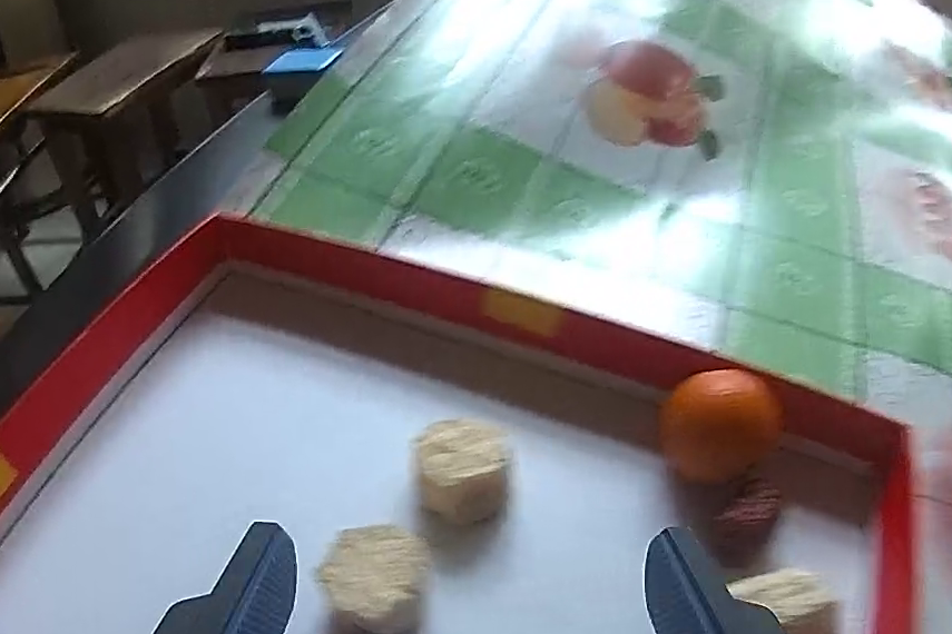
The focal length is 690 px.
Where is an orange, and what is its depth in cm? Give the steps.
Position in the image: (720, 419)
Edge pixels: (720, 369), (720, 481)
Size in pixels = 481 - 369 = 112 px
Physical size ≈ 3.2 cm
Distance from the camera = focal length · physical size / size in pixels = 690 · 3.2 / 112 = 19.7 cm
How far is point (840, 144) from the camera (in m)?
0.348
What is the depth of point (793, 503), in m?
0.197
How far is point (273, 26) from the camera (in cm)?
116.2
